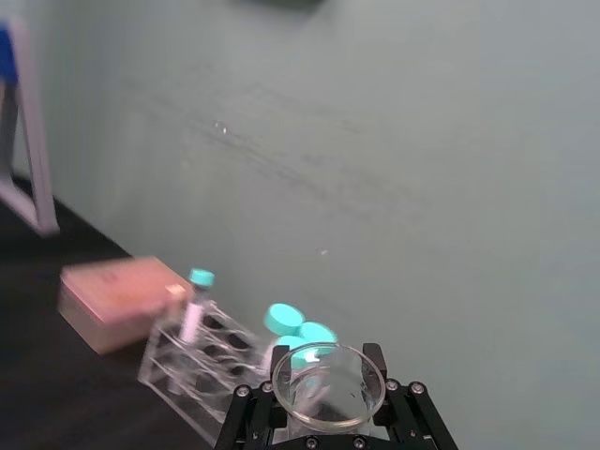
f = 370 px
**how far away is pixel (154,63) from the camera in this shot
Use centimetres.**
90.6 cm

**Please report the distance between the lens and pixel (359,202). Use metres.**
0.677 m

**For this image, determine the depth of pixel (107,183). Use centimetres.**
105.6 cm

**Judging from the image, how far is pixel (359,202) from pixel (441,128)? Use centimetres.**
18.4 cm

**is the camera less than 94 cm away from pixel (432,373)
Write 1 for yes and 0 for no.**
1

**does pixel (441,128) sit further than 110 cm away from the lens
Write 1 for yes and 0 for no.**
0

